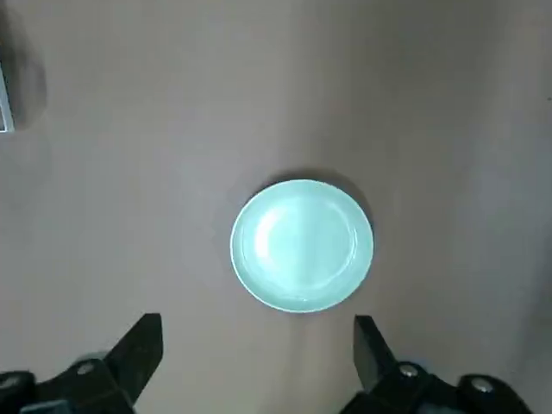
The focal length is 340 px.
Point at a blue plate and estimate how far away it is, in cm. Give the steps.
Pixel: (302, 239)
Edges: (230, 245), (373, 245)
Size in the image = 373 − 230 = 143 px
Actual size ≈ 20.1 cm
Depth = focal length × actual size ÷ size in the image = 340 × 20.1 ÷ 143 = 47.8 cm
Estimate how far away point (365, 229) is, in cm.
46.8
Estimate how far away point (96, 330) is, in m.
0.540
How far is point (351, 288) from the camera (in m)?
0.485
